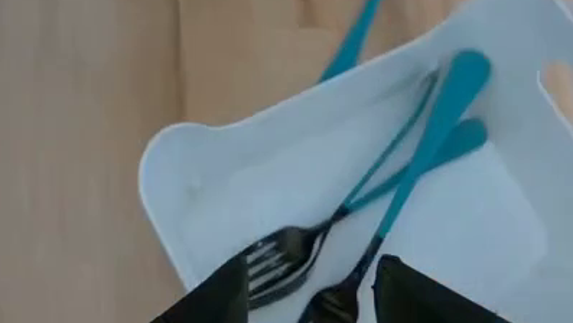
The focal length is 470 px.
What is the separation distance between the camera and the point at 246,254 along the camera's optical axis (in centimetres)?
22.4

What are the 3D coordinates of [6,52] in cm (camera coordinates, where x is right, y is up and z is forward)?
(-14.8, 5.8, 24.6)

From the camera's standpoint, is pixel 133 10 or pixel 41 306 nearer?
pixel 41 306

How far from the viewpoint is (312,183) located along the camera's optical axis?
0.807 ft

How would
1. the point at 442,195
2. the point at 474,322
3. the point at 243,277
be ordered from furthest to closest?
the point at 442,195 > the point at 243,277 > the point at 474,322

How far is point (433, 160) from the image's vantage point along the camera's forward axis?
256 millimetres

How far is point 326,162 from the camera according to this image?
251 mm

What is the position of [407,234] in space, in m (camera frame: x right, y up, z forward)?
(0.064, -0.039, 0.246)

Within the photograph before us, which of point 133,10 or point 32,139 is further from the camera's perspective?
point 133,10

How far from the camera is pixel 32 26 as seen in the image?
0.830ft

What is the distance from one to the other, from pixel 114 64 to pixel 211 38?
0.055m

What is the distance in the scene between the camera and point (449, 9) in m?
0.303

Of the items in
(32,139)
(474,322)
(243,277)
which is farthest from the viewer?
(32,139)

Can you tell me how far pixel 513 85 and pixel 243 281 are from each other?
20.7cm

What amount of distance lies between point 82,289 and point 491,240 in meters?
0.212

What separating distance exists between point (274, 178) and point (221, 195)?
1.15 inches

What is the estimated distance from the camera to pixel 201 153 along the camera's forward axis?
0.198m

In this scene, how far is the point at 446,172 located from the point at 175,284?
15.7 centimetres

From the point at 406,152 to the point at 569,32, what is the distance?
0.296ft

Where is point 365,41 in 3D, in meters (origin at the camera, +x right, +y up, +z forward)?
(0.047, 0.071, 0.285)

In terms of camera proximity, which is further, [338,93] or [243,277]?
[338,93]

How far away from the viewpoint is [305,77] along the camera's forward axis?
270 millimetres

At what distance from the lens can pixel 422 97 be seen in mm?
263
